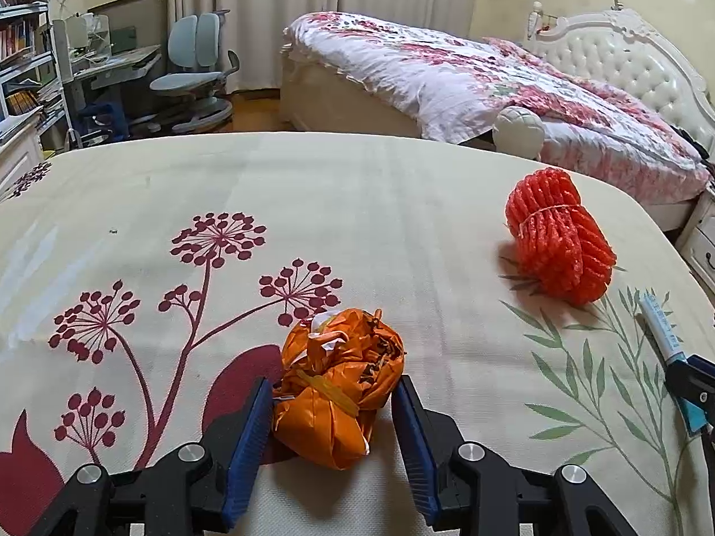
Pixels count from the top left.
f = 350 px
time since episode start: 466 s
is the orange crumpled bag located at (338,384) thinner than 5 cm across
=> Yes.
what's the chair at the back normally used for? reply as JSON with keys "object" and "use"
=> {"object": "chair", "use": "sitting on"}
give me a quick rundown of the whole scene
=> A gripper is reaching over a pale surface printed with plants, with a crumpled orange bundle between its jaws. A red netted bundle and a light blue item sit off to the right. Behind that is a bedroom with a floral-covered bed, a desk, a chair and some bookshelves.
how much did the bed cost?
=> Can't tell from a photo.
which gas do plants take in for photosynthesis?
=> Carbon dioxide
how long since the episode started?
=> 466 s
